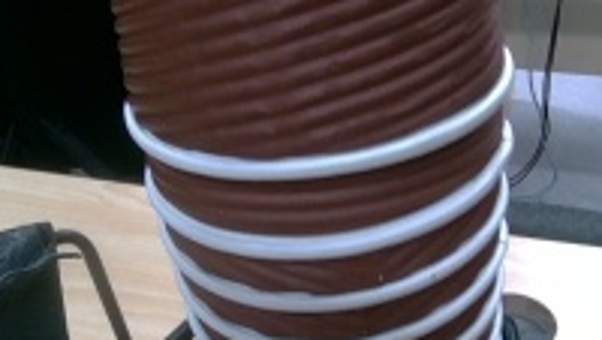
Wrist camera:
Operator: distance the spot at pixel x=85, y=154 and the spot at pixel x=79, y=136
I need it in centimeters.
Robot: It comes to 4.4 centimeters.
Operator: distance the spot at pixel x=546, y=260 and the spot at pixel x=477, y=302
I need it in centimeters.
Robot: It comes to 29.5 centimeters.
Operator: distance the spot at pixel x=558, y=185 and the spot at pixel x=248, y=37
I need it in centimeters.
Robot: It comes to 169.6 centimeters.
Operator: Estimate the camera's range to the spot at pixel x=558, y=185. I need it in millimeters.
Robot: The spot at pixel x=558, y=185 sits about 1665 millimeters away.
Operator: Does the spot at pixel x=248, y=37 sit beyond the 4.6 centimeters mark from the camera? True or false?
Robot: True
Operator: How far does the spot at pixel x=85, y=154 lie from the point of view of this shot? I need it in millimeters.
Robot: I'd estimate 1550 millimeters.
